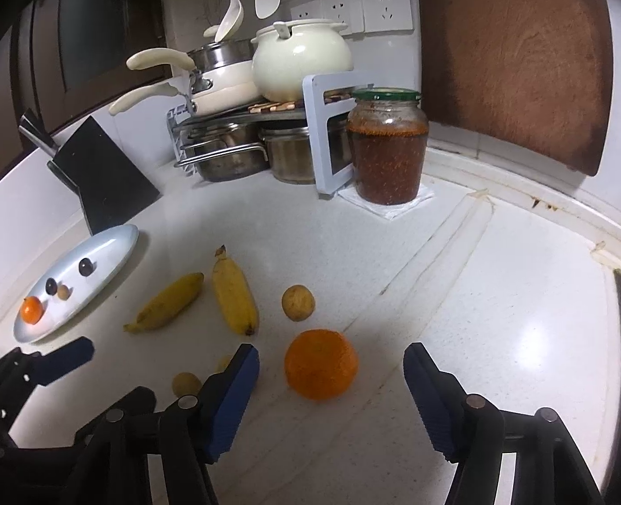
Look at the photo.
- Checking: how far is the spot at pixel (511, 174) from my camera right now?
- Looks like 11.9 inches.
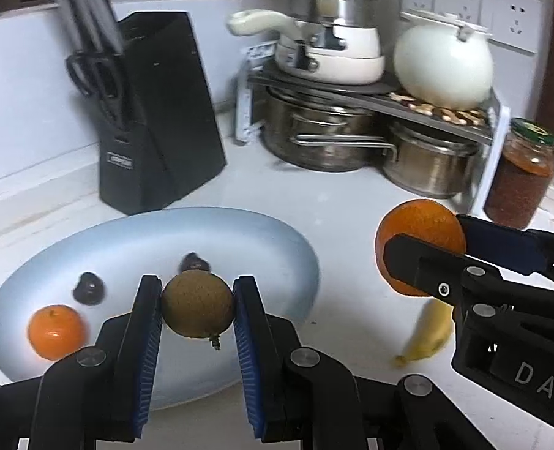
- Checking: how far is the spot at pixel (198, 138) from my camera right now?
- Looks like 17.8 inches.
